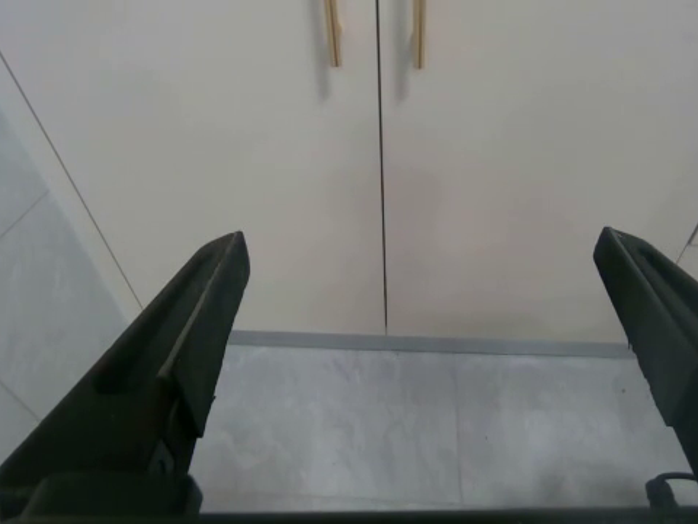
Query: Which has the larger depth value, the closed doors at (537,160) or the floor at (391,435)?
Result: the floor
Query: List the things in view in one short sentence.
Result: There are two pale cabinet doors, two gold-toned handles, a grey tiled floor and two dark gripper fingers.
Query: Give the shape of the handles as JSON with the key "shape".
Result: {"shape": "straight, slim vertical bar"}
Query: Tell me the distance from the camera to the spot at pixel (44,146). In centimeters, please.
Result: 59.6 centimetres
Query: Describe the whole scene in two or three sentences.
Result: A pair of plain, pale cabinet doors stands closed, with a narrow dark gap between them and a gold-toned handle on each near the top of the view. Below them is a grey tiled floor with faint seams. Two dark gripper fingers reach in from the left and right sides.
